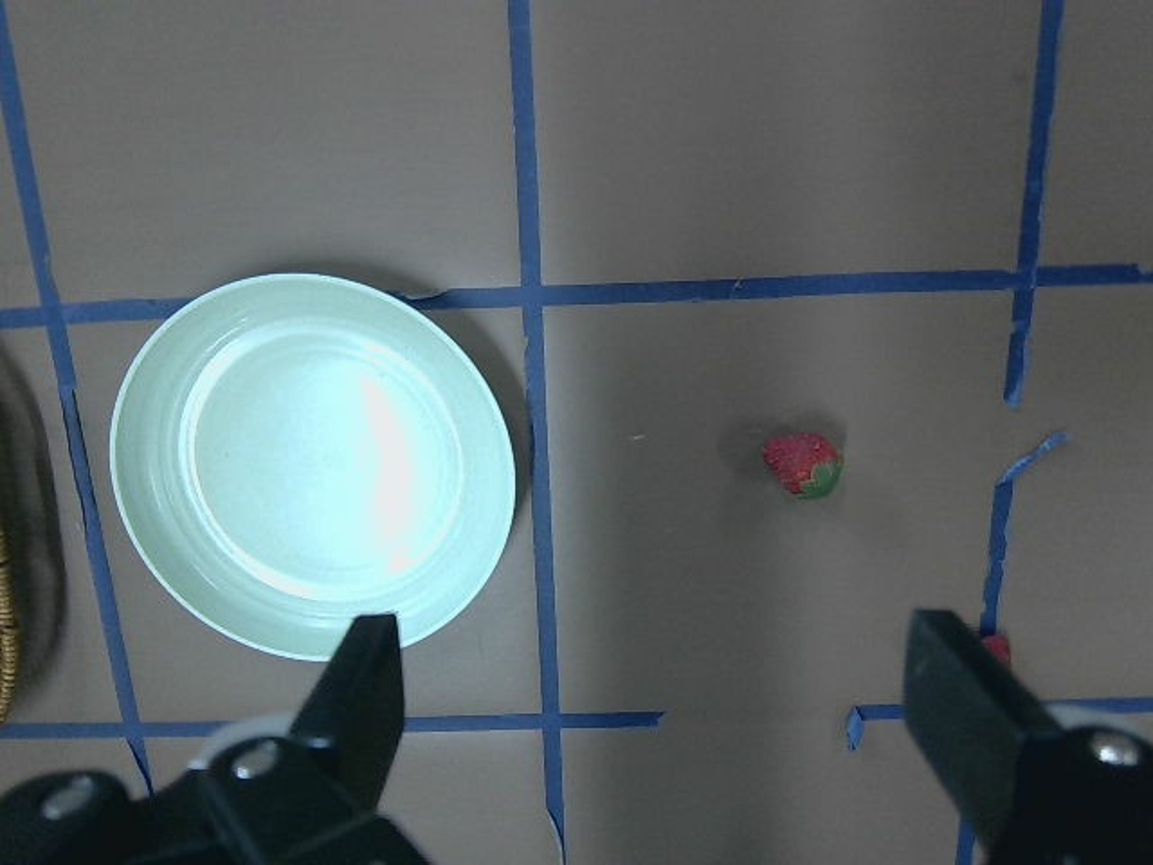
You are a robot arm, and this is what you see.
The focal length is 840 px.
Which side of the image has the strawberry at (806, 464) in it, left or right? Right
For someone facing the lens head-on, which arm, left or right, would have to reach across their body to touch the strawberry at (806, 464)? Right
